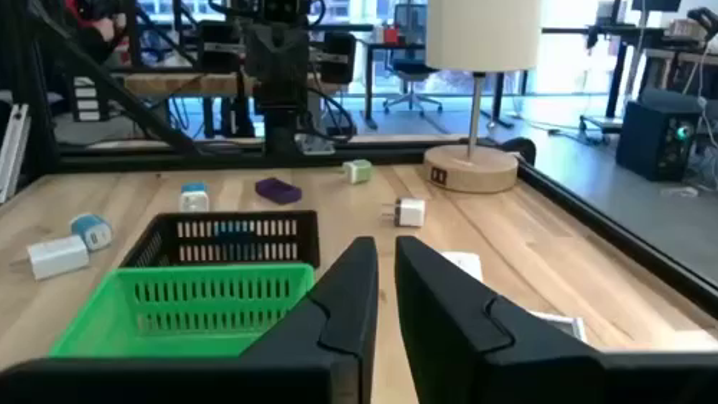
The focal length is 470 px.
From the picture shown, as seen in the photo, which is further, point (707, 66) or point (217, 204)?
point (707, 66)

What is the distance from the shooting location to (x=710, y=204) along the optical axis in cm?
288.0

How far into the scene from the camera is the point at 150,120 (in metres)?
0.690

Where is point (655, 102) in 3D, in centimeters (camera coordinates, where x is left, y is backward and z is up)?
(-208.1, -328.0, 69.6)

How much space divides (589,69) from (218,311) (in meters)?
5.006

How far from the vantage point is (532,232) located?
0.555 meters

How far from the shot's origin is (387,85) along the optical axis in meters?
4.973

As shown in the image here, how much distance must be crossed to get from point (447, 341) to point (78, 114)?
6.622 ft

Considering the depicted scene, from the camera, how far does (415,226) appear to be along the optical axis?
22.26 inches

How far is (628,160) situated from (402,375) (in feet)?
12.025

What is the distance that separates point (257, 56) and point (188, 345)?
0.318m

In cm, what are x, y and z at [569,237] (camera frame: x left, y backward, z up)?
(-24.0, -54.1, -4.1)

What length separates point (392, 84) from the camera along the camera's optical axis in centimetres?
498.9

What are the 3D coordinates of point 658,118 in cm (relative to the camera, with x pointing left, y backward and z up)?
(-201.8, -315.5, 56.2)

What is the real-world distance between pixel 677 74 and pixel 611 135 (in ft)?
2.443

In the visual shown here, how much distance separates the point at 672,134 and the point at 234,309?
358.7 centimetres

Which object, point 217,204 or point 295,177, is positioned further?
point 295,177

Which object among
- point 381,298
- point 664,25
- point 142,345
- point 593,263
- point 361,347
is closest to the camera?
point 361,347

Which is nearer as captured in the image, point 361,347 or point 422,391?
point 361,347

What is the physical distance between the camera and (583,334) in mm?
360

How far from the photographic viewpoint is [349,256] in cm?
9.5

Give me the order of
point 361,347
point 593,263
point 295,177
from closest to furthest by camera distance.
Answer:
point 361,347, point 593,263, point 295,177

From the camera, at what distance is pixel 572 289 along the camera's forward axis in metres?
0.443
